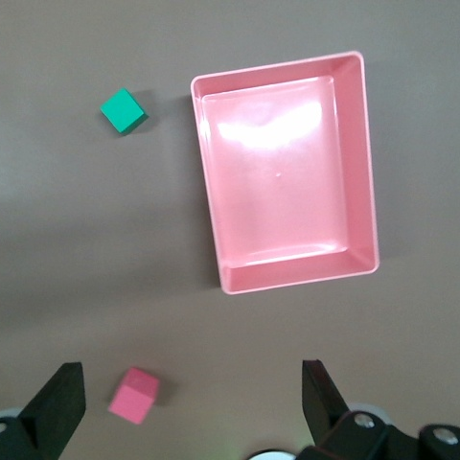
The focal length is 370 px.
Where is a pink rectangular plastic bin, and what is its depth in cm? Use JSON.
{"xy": [283, 128], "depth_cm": 61.5}
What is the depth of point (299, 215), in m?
0.646
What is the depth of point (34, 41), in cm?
58.3
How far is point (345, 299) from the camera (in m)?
0.677
